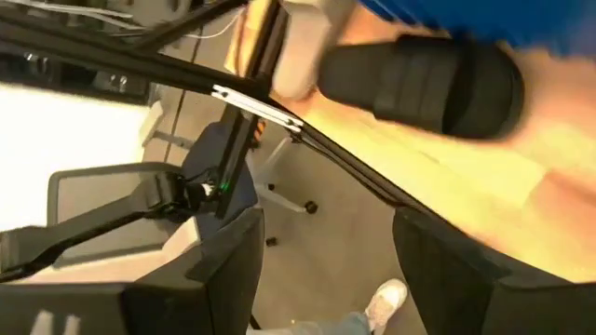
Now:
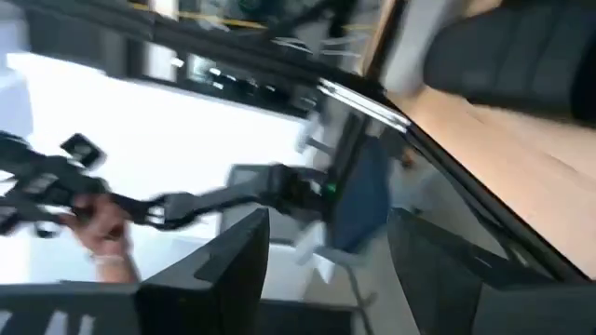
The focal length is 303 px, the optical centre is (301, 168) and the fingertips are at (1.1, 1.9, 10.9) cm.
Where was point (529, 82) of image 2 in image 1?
[418, 110]
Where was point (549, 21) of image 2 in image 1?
[427, 66]
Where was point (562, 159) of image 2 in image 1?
[429, 154]
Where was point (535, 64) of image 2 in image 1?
[421, 98]
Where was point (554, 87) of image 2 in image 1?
[433, 115]
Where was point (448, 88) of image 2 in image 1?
[347, 101]
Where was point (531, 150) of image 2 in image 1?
[408, 148]
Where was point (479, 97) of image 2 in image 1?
[384, 114]
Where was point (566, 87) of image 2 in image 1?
[441, 117]
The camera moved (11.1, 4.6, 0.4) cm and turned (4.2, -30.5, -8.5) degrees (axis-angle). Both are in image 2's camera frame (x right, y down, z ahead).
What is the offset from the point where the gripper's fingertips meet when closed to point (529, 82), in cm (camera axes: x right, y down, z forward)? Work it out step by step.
Match in image 1: (418, 110)
Lens distortion: small
Corrected for the turn = (418, 110) rotated by (-4.2, 30.5, 8.5) degrees = (691, 153)
Disparity in x = 691 - 529 = 162 px
Pixels from centre = 691 - 301 = 390 px
Depth = (focal length × move right - pixels from centre × move ahead) / disparity = (303 × 11.1 - 390 × 0.4) / 162 = (3363.3 - 156) / 162 = 3207.3 / 162 = 19.8 cm
Right of the camera ≈ 15.1 cm
Down from the camera ≈ -5.8 cm
Offset = (right, down, depth) - fingertips = (15.1, -5.8, 19.8) - (1.1, 1.9, 10.9) = (14.0, -7.7, 8.9) cm
Would the fingertips close on that exact spot? no
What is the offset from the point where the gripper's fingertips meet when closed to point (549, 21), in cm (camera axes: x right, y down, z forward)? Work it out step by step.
Match in image 1: (427, 66)
Lens distortion: small
Corrected for the turn = (427, 66) rotated by (-4.2, 30.5, 8.5) degrees = (719, 88)
Disparity in x = 719 - 549 = 170 px
Pixels from centre = 719 - 301 = 418 px
Depth = (focal length × move right - pixels from centre × move ahead) / disparity = (303 × 11.1 - 418 × 0.4) / 170 = (3363.3 - 167.2) / 170 = 3196.1 / 170 = 18.8 cm
Right of the camera ≈ 15.6 cm
Down from the camera ≈ -9.2 cm
Offset = (right, down, depth) - fingertips = (15.6, -9.2, 18.8) - (1.1, 1.9, 10.9) = (14.5, -11.1, 7.9) cm
Would the fingertips close on that exact spot? no
